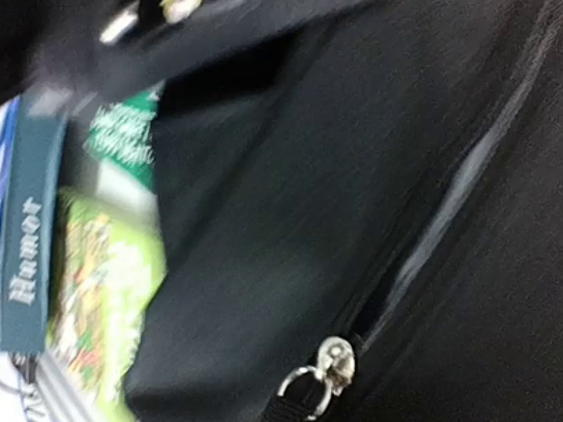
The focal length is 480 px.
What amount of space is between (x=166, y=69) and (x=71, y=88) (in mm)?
22

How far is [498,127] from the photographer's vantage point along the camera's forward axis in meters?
0.09

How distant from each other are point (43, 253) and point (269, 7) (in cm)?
30.0

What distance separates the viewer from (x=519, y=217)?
9.2cm

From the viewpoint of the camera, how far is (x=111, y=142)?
0.959 feet

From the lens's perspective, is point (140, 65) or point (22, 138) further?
point (22, 138)

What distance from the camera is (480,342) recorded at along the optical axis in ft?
0.31

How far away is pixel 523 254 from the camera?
0.09 m

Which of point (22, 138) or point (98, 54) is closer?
point (98, 54)

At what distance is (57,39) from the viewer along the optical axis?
8.8 centimetres

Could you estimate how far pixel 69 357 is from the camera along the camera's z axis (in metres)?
0.33

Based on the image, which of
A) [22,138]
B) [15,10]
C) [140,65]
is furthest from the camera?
[22,138]

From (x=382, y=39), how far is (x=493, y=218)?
0.159 feet

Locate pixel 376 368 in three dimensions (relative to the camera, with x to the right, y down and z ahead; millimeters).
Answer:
(23, 37, 107)

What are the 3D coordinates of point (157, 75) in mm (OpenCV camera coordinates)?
(-27, -30, 98)

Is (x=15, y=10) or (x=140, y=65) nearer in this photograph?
(x=15, y=10)

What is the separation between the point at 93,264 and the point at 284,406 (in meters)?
0.24

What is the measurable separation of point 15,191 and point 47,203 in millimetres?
26

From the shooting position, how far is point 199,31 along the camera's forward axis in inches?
3.79

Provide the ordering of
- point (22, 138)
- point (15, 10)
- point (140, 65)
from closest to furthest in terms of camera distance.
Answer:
point (15, 10) < point (140, 65) < point (22, 138)

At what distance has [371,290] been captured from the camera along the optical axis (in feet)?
0.36

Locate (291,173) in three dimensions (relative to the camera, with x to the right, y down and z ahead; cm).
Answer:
(0.3, -1.0, 11.9)

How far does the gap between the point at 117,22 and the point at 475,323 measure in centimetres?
10.1
